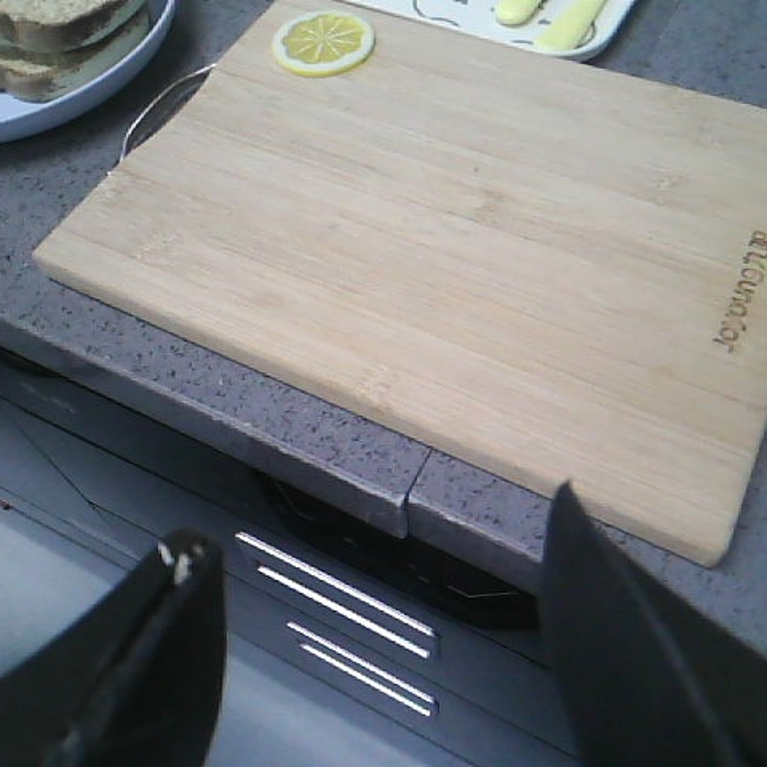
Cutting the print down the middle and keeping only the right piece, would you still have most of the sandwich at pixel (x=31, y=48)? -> No
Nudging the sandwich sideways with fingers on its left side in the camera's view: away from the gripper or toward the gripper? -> Toward the gripper
